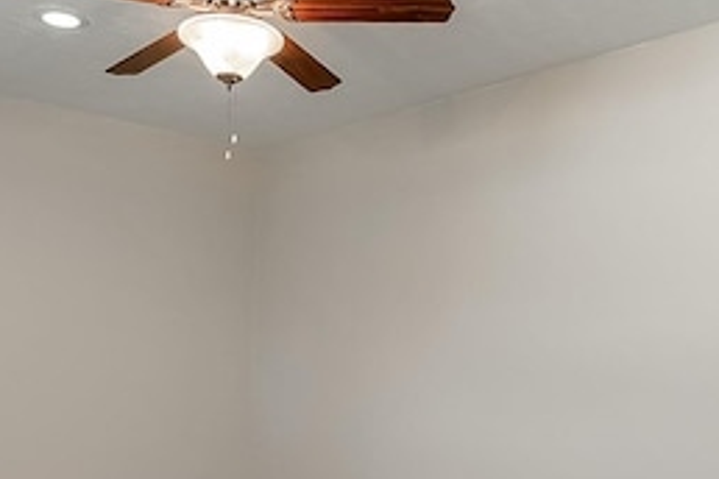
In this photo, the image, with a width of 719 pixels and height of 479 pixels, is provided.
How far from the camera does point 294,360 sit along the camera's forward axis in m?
4.90

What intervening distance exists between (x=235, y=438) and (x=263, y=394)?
0.36 metres

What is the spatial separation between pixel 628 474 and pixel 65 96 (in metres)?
3.47

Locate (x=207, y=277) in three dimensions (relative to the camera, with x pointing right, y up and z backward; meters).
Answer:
(-1.03, -0.28, -4.99)

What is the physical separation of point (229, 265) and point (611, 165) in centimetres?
263

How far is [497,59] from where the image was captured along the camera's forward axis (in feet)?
12.1

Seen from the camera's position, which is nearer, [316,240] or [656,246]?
[656,246]

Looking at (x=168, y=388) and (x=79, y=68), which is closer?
(x=79, y=68)

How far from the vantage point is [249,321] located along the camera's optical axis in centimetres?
519

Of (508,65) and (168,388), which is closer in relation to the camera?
(508,65)

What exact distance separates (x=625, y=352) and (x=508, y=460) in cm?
83

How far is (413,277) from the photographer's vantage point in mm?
4315

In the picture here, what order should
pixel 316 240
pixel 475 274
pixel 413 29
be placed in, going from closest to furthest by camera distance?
1. pixel 413 29
2. pixel 475 274
3. pixel 316 240

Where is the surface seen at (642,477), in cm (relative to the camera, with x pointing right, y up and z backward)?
(125, -108, -326)

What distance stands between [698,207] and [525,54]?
1041mm

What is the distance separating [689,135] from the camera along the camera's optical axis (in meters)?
3.35

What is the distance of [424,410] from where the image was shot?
4.14 m

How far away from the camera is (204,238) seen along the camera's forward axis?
5.00 meters

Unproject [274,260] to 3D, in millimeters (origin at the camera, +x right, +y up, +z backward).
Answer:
(-594, -171, -5120)

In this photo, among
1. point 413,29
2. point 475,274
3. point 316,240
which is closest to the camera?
point 413,29

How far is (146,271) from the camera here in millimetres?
4649

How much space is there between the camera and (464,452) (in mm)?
3926

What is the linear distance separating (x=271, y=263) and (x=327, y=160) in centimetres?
81
